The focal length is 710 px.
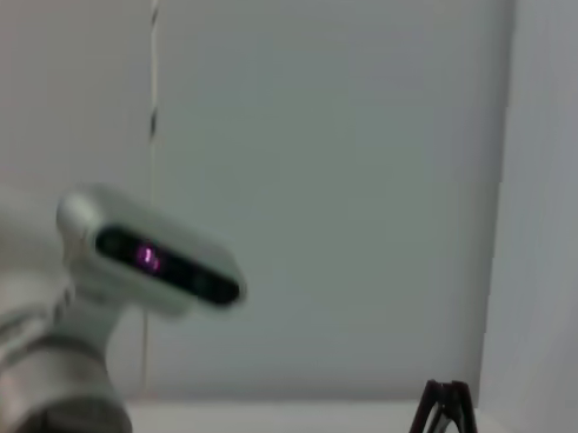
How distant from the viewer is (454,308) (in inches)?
32.08

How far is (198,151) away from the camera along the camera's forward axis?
0.690 metres

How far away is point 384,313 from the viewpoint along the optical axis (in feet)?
2.586

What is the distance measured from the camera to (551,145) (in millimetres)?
691

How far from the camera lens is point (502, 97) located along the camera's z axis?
0.778m

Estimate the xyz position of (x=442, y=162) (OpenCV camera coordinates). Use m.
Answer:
(0.165, -0.058, 0.773)

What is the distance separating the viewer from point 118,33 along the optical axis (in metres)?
0.652

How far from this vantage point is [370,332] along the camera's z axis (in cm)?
78.7

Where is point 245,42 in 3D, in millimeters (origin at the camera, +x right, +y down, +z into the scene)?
(-42, -165, 687)

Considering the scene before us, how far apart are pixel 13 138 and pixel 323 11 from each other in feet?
1.032

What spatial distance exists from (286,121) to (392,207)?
15.1 cm

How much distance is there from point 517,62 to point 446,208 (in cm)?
16.7

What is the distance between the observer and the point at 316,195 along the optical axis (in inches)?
28.92

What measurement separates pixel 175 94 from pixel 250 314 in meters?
0.235

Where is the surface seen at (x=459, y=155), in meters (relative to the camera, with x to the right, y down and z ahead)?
(0.185, -0.065, 0.778)

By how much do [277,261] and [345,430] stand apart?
0.183m

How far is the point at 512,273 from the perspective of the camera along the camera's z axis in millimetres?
746

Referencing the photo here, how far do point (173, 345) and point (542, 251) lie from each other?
14.77 inches
